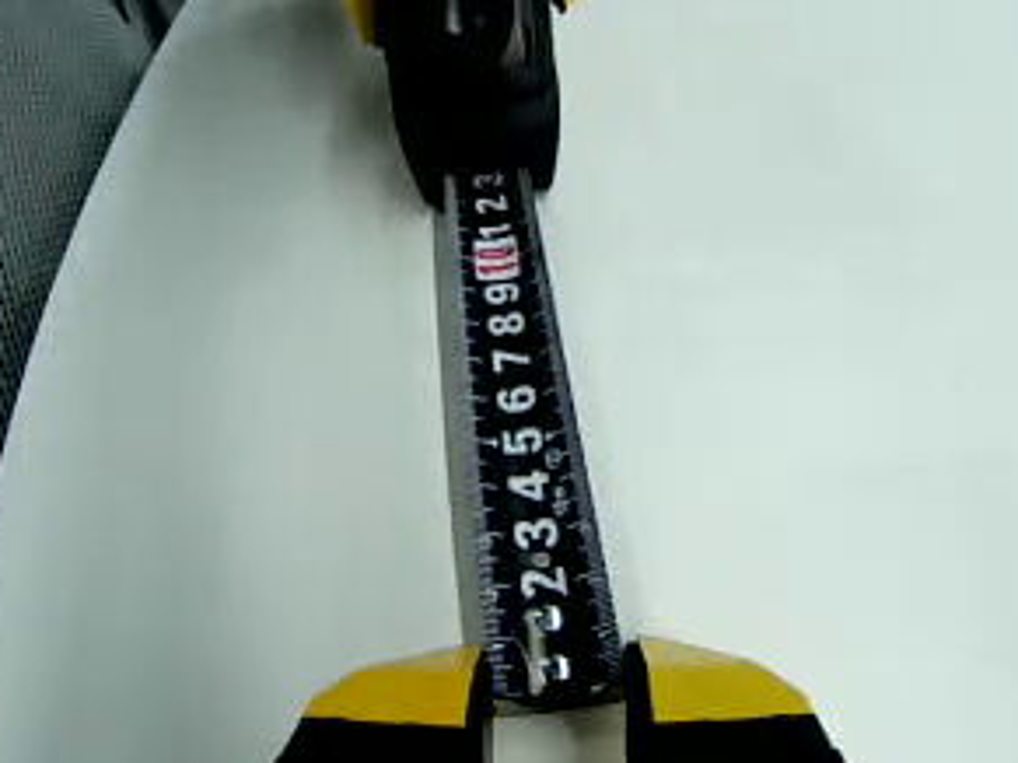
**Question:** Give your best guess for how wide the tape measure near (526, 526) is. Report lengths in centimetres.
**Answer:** 2.6 centimetres

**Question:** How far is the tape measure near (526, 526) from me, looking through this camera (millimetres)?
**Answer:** 133 millimetres

